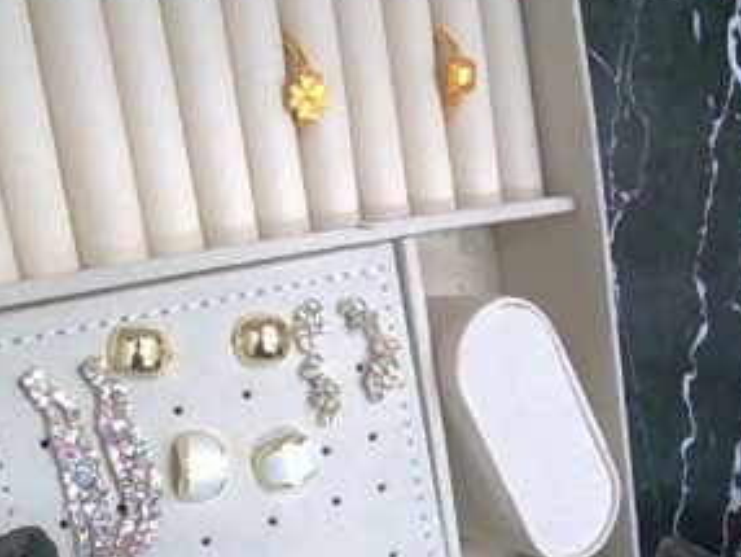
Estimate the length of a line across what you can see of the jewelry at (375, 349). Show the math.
Physical size ≈ 2.1 cm
Edge pixels: (362, 301), (388, 391)
Size in the image = sqrt((388 - 362)^2 + (391 - 301)^2) = 94 px
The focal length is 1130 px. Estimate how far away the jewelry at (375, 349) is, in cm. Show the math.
Depth = focal length * physical size / size in the image = 1130 * 2.1 / 94 = 25.2 cm
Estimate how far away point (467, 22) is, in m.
0.268
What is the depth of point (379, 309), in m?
0.256
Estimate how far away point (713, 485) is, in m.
0.428
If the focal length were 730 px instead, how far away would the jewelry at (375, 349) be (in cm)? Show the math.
Depth = focal length * physical size / size in the image = 730 * 2.1 / 94 = 16.3 cm
